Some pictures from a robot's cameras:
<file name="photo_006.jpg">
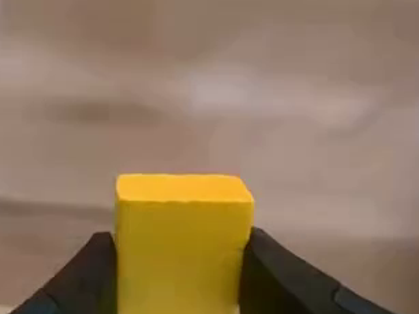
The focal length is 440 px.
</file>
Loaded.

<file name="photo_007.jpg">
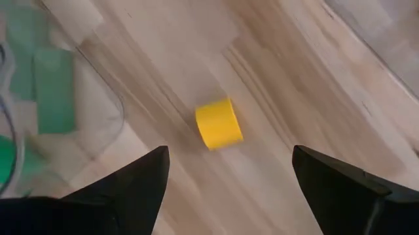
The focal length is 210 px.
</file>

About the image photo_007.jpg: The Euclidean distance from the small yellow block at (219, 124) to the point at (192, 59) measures 2.4 inches.
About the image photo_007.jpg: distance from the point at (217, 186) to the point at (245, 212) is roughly 1.4 inches
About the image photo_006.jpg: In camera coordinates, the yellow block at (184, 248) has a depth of 3.6 inches.
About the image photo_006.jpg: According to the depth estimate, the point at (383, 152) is 6.8 inches from the camera.
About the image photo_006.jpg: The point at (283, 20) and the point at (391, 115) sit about 2.1 inches from each other.
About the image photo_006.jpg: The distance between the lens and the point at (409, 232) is 7.2 inches.
